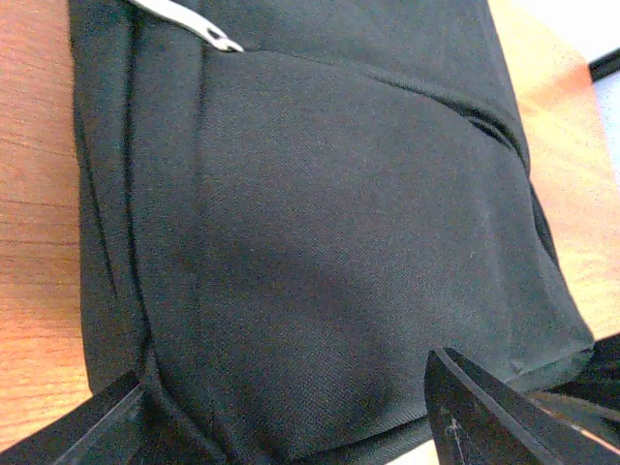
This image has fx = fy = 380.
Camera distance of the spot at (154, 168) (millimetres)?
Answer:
126mm
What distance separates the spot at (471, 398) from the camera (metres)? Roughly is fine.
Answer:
0.07m
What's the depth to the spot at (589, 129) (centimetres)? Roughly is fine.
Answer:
61cm
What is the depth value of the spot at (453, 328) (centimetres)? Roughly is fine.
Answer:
16cm
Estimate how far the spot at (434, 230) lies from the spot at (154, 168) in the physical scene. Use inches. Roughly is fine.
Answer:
5in
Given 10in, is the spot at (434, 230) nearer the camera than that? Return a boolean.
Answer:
true
